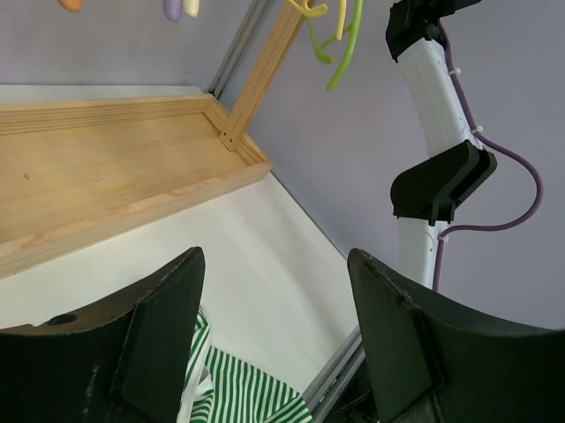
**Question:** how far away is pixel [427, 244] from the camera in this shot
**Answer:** about 479 mm

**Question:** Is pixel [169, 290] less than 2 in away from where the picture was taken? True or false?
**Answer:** false

